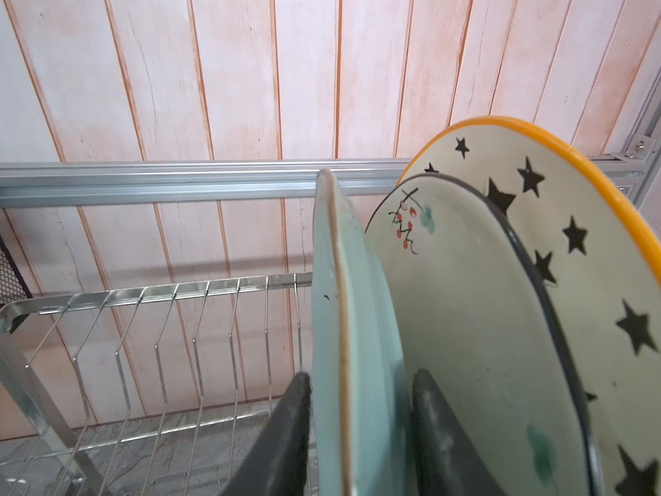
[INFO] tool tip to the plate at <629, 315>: 8 cm.
